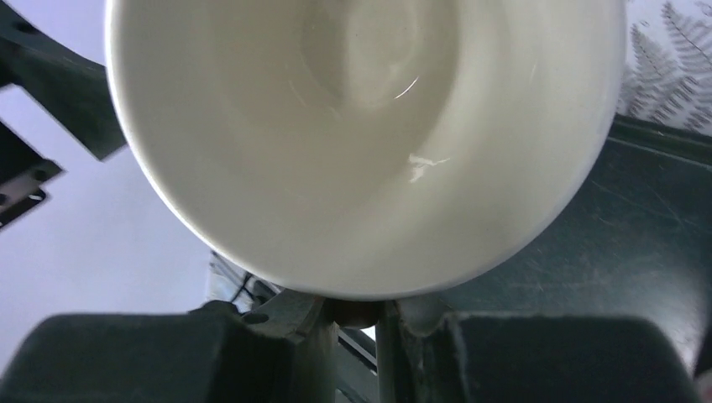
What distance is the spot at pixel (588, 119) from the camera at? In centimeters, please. approximately 6.2 centimeters
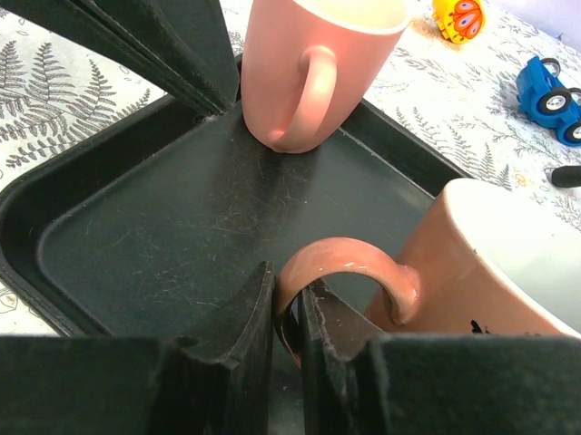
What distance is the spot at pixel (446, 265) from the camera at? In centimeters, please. approximately 10.9 centimeters
